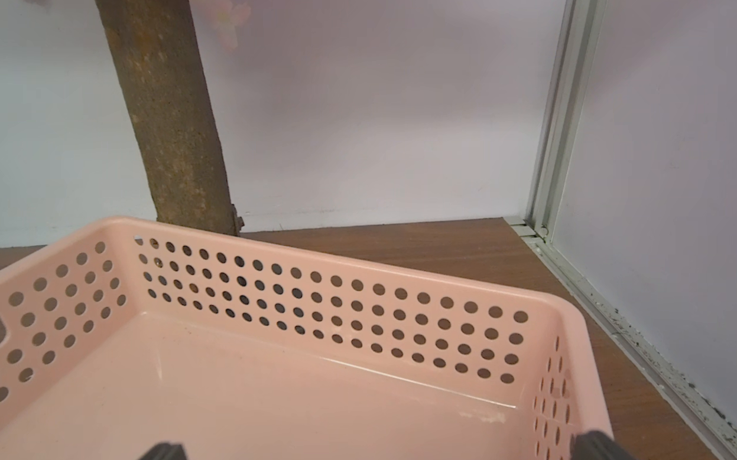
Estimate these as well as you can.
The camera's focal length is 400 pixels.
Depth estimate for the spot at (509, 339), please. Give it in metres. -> 0.238 m.
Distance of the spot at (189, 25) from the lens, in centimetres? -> 26.0 cm.
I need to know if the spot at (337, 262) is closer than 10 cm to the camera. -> Nope.
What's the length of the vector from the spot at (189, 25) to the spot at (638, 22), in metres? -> 0.402 m.
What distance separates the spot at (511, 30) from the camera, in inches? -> 17.9 in.
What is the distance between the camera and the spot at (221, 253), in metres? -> 0.277 m.
